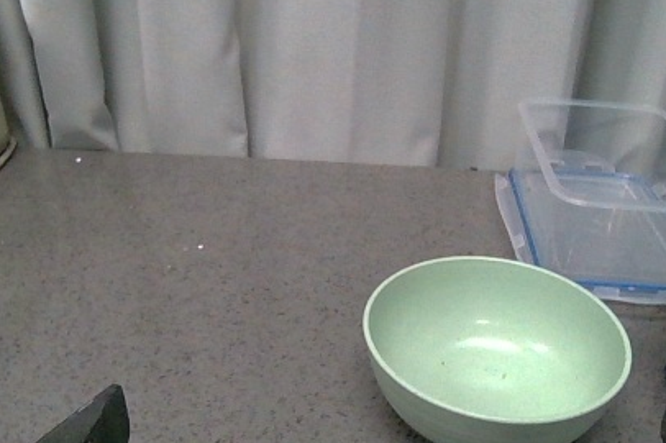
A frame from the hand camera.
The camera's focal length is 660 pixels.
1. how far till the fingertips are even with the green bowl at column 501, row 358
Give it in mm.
233 millimeters
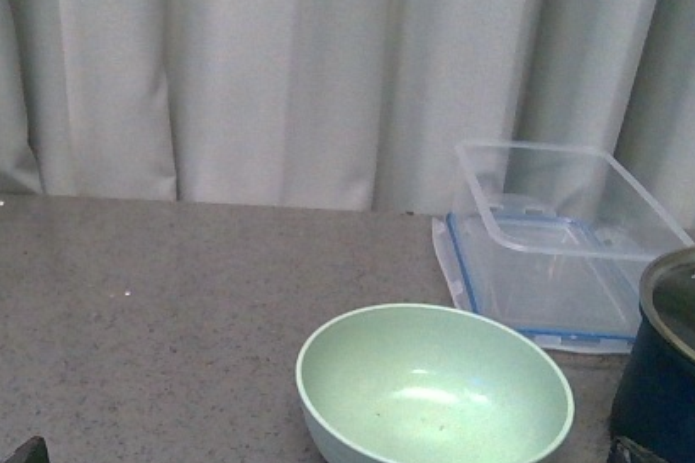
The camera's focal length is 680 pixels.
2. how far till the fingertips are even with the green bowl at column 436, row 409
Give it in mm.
232 millimeters
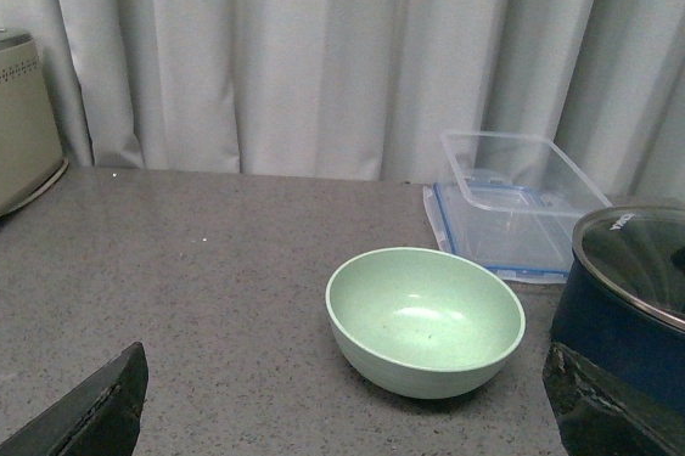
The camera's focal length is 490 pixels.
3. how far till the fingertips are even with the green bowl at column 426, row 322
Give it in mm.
232 millimeters
